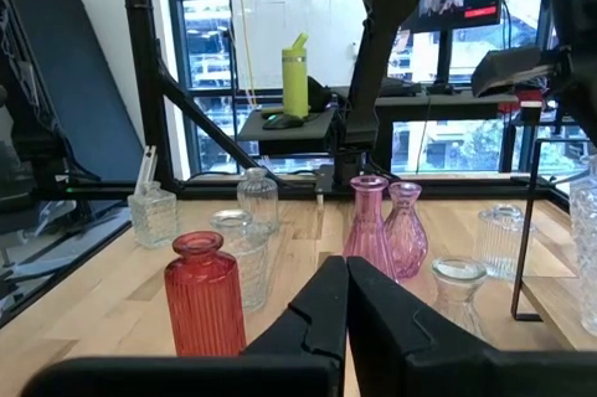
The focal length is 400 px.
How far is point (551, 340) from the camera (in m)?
0.374
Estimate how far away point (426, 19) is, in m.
1.315
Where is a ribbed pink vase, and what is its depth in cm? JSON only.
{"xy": [366, 245], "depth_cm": 38.3}
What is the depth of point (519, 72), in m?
0.276
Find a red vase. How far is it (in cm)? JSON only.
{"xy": [200, 276], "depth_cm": 27.3}
